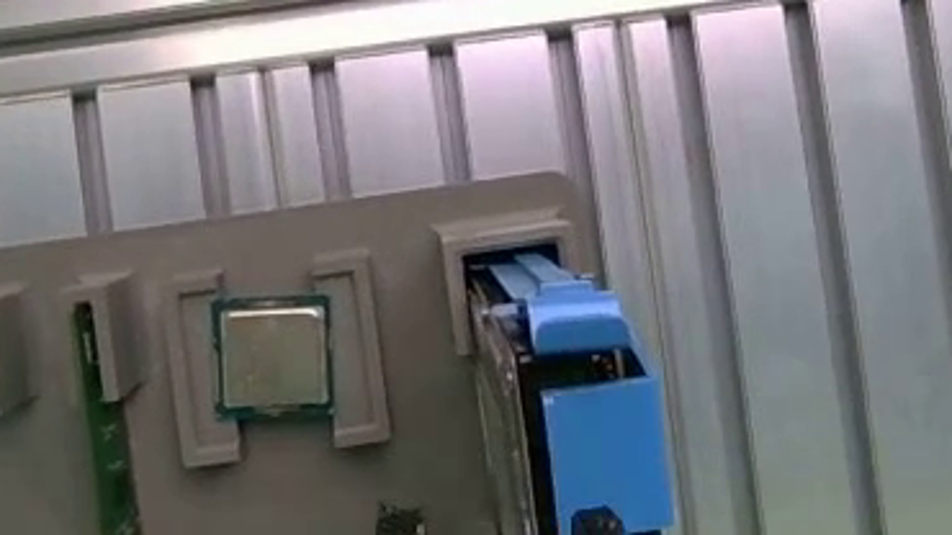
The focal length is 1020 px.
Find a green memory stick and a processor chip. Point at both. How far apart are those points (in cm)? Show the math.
Green memory stick: pixel (114, 482), depth ≈ 30.4 cm
Processor chip: pixel (271, 353), depth ≈ 31.0 cm
Gap in the image plane ≈ 6.0 cm
Depth gap = 31.0 − 30.4 = 0.6 cm
Total distance = √(gap in the image plane² + depth gap²) = √(6.0² + 0.6²) = 6.0 cm
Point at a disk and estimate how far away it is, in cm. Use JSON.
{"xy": [582, 407], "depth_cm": 17.4}
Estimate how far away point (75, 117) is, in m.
0.336
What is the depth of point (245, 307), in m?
0.312
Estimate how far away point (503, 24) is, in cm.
33.6
